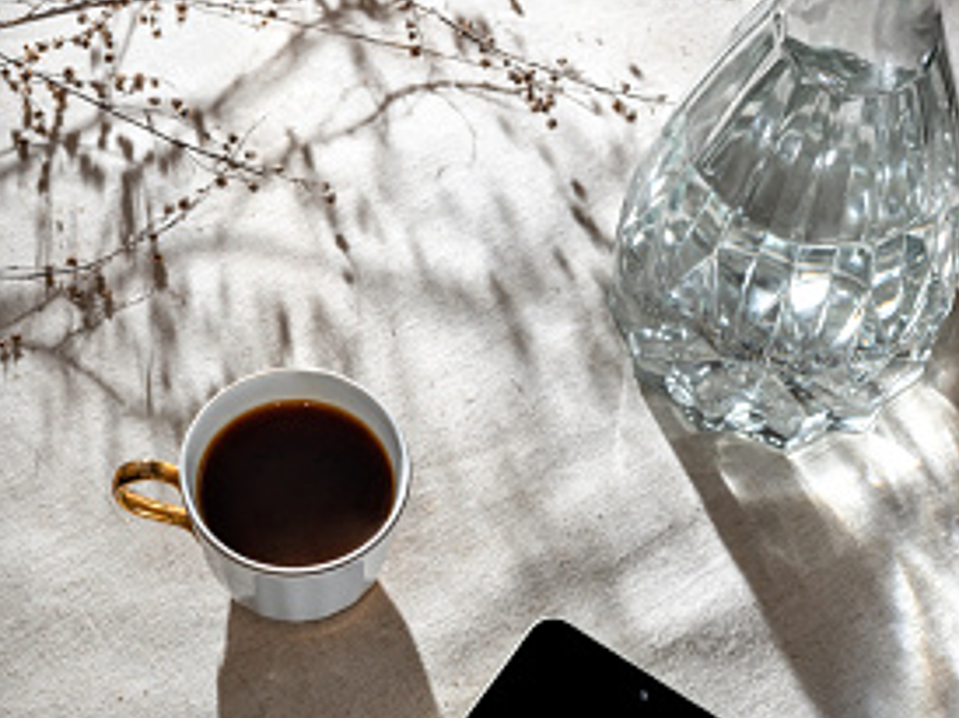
distance camera to the point at [855, 702] (m) = 0.810
the black coffee distance from lens (m) = 0.801
camera-to-white coffee cup distance (m) = 0.779
the point at [89, 646] camera range (m) = 0.817
measured depth of the point at [477, 366] (m) = 0.857
point-to-point distance the black coffee at pixel [295, 485]–the white coffee cup at pixel [246, 569] (m) = 0.034
direct distance the point at [477, 366]–the point at [855, 702] (m) = 0.147
the point at [708, 597] distance from viewpoint (m) = 0.823
